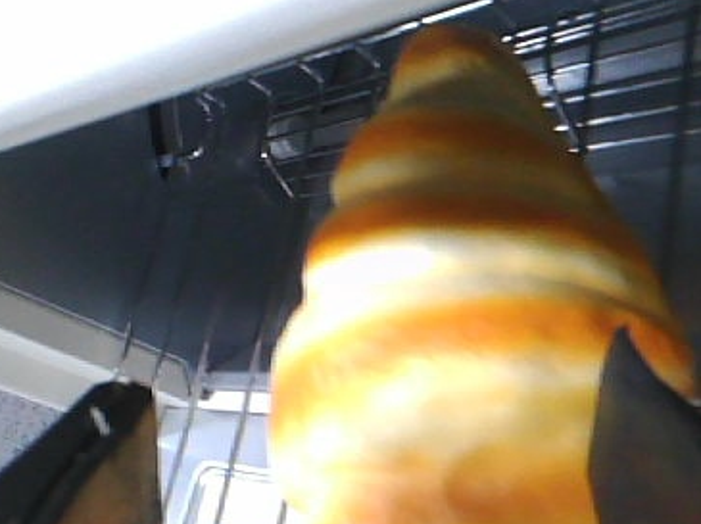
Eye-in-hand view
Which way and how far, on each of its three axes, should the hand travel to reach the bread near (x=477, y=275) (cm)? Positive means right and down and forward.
(1.7, -0.4, 3.8)
